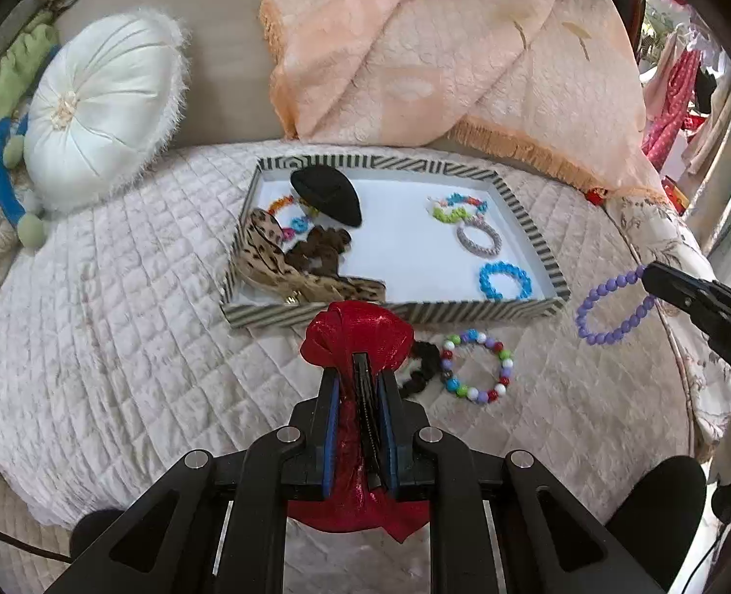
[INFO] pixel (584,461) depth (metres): 0.188
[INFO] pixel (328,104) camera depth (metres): 0.401
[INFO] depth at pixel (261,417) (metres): 0.197
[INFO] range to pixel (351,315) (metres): 0.121
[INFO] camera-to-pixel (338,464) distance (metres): 0.097
